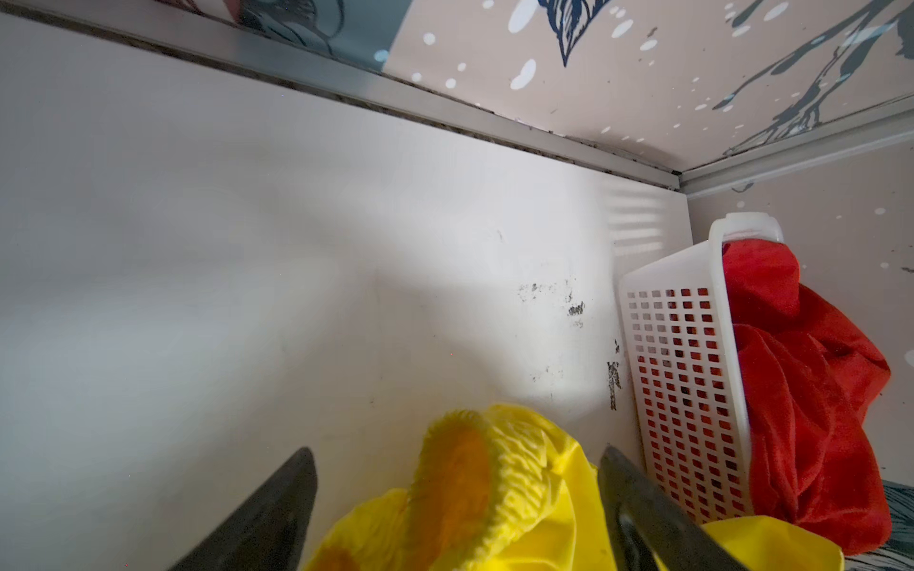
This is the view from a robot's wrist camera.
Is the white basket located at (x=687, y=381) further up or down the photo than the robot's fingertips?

The white basket located at (x=687, y=381) is further up in the photo.

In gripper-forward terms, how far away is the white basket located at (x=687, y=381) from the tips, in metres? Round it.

Looks like 0.16 m.

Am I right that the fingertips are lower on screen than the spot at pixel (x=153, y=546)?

No.

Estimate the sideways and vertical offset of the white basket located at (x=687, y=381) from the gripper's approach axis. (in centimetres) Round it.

The sideways and vertical offset from the gripper's axis to the white basket located at (x=687, y=381) is 22 cm to the right and 12 cm down.

